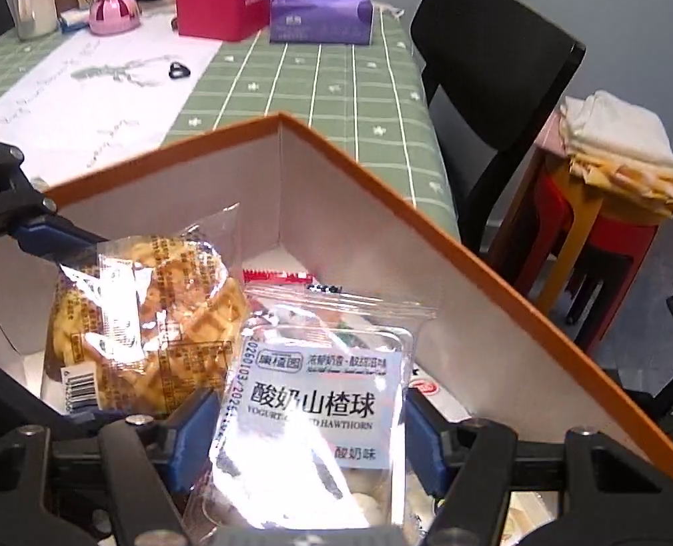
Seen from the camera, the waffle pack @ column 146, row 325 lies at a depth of 167 mm.
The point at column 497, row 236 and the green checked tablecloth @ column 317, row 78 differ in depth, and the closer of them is the green checked tablecloth @ column 317, row 78.
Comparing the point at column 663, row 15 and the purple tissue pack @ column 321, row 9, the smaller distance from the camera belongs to the purple tissue pack @ column 321, row 9.
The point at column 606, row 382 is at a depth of 171 mm.
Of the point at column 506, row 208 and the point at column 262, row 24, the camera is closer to the point at column 262, row 24.
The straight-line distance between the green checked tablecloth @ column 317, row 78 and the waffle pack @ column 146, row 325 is 500 mm.
